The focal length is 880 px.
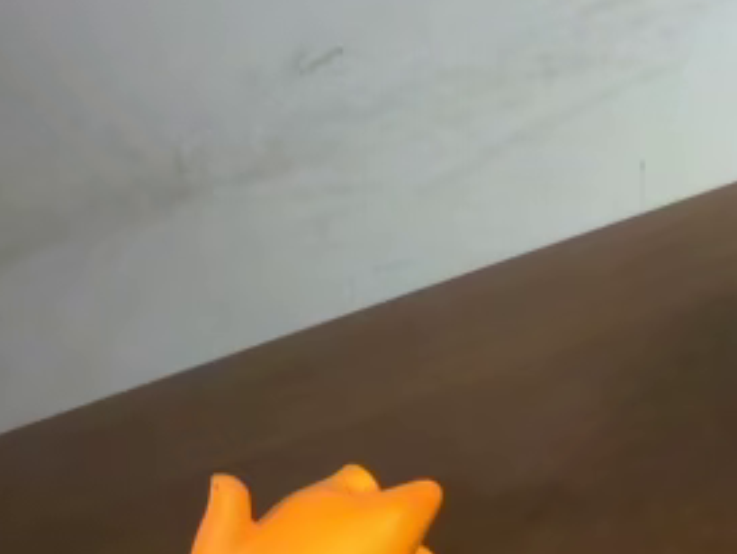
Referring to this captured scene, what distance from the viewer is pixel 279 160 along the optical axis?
0.613m

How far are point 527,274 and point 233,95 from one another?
0.224 meters

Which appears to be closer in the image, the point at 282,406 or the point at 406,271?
the point at 282,406

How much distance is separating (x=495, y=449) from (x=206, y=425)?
220 millimetres

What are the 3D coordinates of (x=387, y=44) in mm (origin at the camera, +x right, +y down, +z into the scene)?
(15, -147, 582)

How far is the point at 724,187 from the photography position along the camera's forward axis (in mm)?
600

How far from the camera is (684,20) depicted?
1.857ft

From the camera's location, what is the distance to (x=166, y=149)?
613 millimetres

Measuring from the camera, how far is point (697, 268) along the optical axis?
511 millimetres

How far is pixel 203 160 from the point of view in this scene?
0.615 metres

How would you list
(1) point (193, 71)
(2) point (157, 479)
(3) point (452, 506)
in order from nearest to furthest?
(3) point (452, 506) → (2) point (157, 479) → (1) point (193, 71)

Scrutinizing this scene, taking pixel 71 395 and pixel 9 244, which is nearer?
pixel 9 244

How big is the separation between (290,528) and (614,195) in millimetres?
383

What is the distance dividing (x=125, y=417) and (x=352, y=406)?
0.195 metres

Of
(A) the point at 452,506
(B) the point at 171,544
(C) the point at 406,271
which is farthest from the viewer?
(C) the point at 406,271

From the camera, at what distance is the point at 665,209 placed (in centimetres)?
60.6

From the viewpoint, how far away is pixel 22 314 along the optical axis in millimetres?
662

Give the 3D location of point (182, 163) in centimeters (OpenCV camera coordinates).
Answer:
(-11.9, -7.3, 61.7)

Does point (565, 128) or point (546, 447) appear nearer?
point (546, 447)

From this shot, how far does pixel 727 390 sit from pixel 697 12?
0.286 meters

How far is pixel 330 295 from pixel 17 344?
225mm

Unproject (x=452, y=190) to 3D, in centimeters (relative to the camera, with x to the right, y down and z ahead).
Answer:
(6.0, -5.9, 61.6)

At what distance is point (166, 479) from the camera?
533 mm
